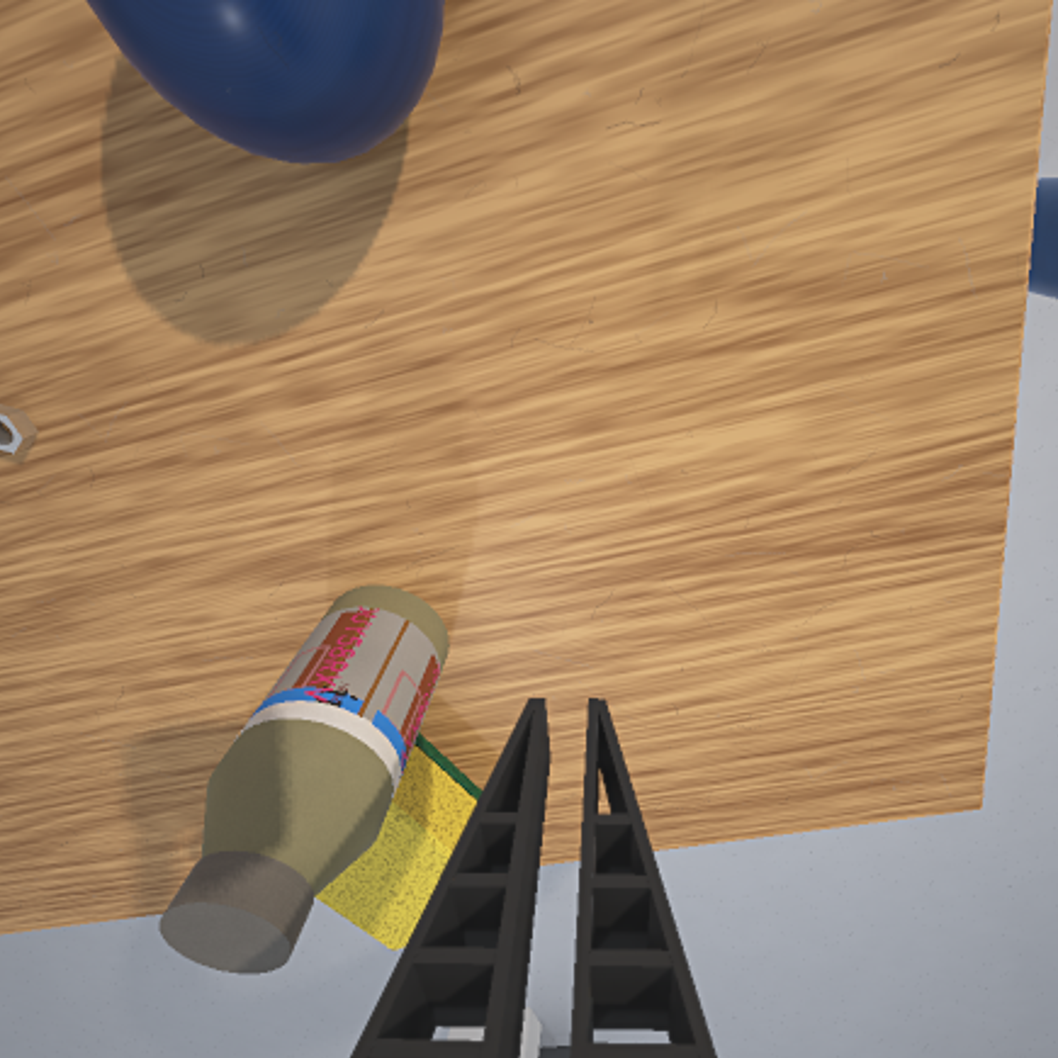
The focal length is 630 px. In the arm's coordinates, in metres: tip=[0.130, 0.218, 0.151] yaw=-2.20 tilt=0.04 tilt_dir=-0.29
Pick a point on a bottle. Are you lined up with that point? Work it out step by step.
Bottle: at (307, 779)
Spot straight below the gripper: (590, 519)
Offset right in the picture ≈ -0.071 m
Offset up in the picture ≈ -0.032 m
Picture right, in the arm's axes = (cos(yaw), sin(yaw)) = (cos(-2.20), sin(-2.20)) = (-0.589, -0.808)
Picture up, in the arm's axes = (-sin(yaw), cos(yaw)) = (0.808, -0.589)
Move = offset right · picture right + offset up · picture up = -0.071 · (-0.589, -0.808) + (-0.032) · (0.808, -0.589) = (0.016, 0.076) m
Goal = tip + move = (0.130, 0.218) + (0.016, 0.076) = (0.146, 0.294) m
Distance to move = √(0.016² + 0.076²) = 0.078 m
Lined up (within 0.02 m)? 0.078 ≥ 0.02, so no
